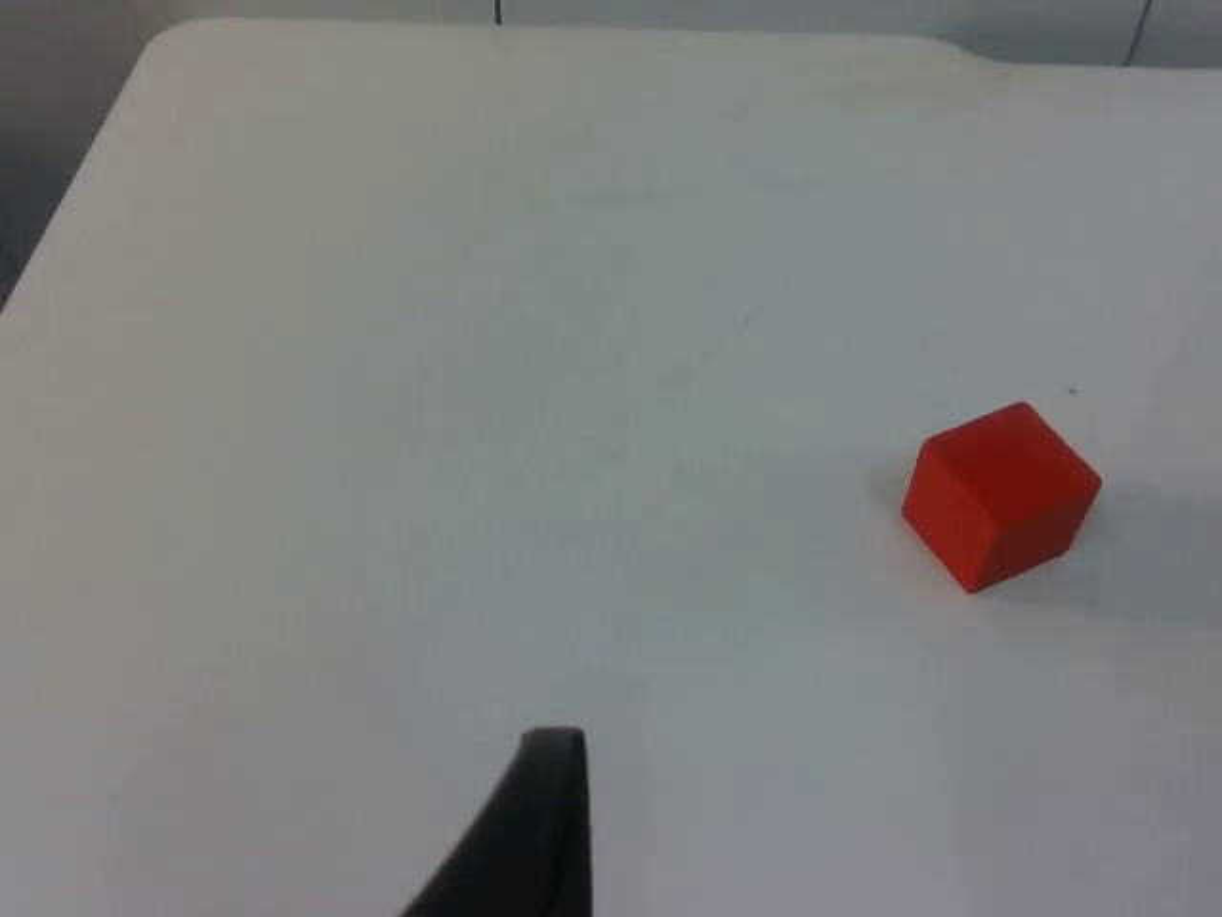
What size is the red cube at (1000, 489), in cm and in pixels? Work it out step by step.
Physical size ≈ 6.6 cm
Opposite edges: (936, 555), (1056, 434)
Size in the image = √((1056 − 936)² + (555 − 434)²) = 170 px
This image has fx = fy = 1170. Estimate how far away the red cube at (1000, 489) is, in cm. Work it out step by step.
Depth = focal length × physical size / size in the image = 1170 × 6.6 / 170 = 45.4 cm
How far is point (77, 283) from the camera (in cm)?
59.0
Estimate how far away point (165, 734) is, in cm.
43.1
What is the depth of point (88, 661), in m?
0.450
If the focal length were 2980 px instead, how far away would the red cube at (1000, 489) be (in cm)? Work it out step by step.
Depth = focal length × physical size / size in the image = 2980 × 6.6 / 170 = 115.7 cm
